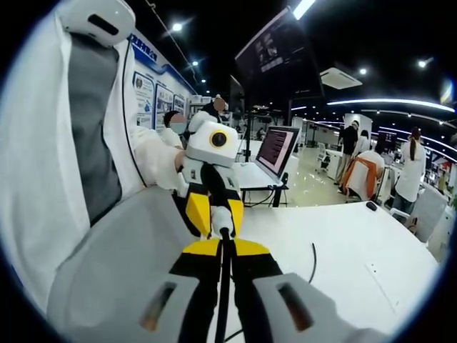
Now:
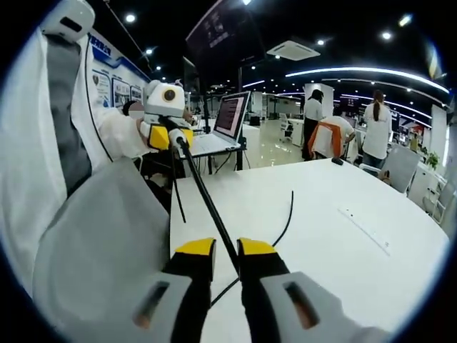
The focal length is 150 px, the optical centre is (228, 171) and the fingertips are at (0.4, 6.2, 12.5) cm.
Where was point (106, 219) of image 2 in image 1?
[132, 249]
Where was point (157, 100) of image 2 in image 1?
[203, 143]
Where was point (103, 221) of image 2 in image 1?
[128, 251]
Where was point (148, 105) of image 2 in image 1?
[190, 148]
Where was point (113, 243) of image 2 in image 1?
[135, 272]
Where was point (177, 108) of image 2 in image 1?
[226, 157]
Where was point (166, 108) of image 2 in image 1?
[212, 154]
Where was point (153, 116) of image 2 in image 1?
[195, 164]
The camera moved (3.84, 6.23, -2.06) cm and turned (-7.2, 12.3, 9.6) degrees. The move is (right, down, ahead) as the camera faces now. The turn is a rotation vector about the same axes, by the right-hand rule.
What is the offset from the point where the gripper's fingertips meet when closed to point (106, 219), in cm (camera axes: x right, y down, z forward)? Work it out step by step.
Match in image 1: (132, 249)
Lens distortion: too large to triangulate
Estimated depth ≈ 21.4 cm
Right of the camera ≈ -24.3 cm
Down from the camera ≈ 9.7 cm
Offset = (right, down, depth) - fingertips = (-24.3, 9.7, 21.4) - (0.4, 6.2, 12.5) = (-24.7, 3.5, 8.9) cm
Would closing now pinch that exact spot? no
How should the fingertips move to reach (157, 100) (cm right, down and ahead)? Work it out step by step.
Match in image 1: (203, 143)
Lens distortion: too large to triangulate
Estimated depth ≈ 23.0 cm
Right of the camera ≈ -13.0 cm
Down from the camera ≈ -12.9 cm
Offset = (right, down, depth) - fingertips = (-13.0, -12.9, 23.0) - (0.4, 6.2, 12.5) = (-13.4, -19.1, 10.5) cm
Would closing now pinch that exact spot? no
